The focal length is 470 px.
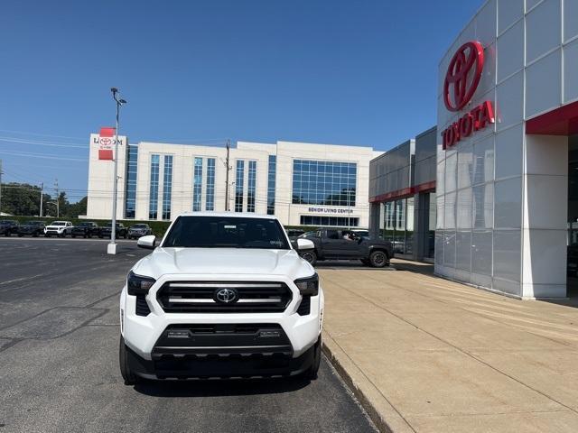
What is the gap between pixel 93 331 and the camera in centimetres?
712

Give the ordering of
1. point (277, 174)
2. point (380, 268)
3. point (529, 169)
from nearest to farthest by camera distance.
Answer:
point (529, 169) → point (380, 268) → point (277, 174)

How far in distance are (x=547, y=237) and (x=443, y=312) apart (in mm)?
4077

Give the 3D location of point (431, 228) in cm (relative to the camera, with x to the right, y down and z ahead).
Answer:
(741, 63, 2464)

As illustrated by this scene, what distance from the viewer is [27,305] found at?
29.8 feet

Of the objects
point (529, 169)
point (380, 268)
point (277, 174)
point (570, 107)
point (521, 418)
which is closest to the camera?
point (521, 418)

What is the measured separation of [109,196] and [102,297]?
68429mm

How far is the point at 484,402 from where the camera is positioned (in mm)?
4258

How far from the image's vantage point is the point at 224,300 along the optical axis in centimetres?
412

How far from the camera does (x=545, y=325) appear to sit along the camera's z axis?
7.97 m

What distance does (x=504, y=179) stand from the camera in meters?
12.1

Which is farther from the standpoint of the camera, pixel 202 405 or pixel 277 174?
pixel 277 174

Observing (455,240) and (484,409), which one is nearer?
(484,409)

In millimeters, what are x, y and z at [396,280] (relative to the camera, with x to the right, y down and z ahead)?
(3441, 2030, 15086)

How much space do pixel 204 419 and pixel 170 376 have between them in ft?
1.53

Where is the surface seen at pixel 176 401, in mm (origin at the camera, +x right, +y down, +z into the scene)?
(-1049, 1731, 4414)

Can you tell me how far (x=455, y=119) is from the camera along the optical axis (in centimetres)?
1570

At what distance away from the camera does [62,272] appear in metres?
14.9

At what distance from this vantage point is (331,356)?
5.81m

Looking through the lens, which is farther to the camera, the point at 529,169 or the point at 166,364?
the point at 529,169

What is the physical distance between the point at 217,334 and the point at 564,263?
33.3 feet

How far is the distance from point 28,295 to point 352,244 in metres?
13.6

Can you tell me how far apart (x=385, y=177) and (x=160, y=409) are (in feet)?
90.4
